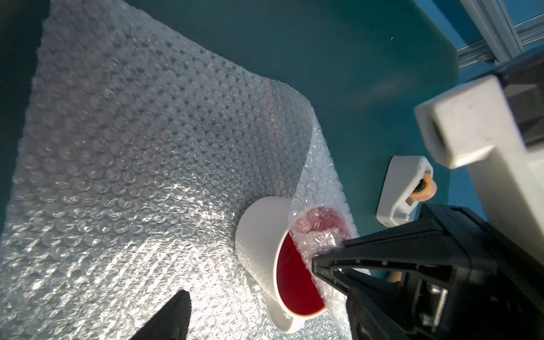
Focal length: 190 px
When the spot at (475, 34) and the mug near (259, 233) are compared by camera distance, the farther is the spot at (475, 34).
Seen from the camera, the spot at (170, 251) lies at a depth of 0.166 m.
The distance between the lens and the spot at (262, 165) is 0.207 m.
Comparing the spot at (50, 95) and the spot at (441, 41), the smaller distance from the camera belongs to the spot at (50, 95).
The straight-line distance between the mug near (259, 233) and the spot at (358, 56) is 0.284 m.
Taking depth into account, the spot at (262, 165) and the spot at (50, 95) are 0.164 m apart.
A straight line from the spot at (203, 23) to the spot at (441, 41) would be 0.537 m long.
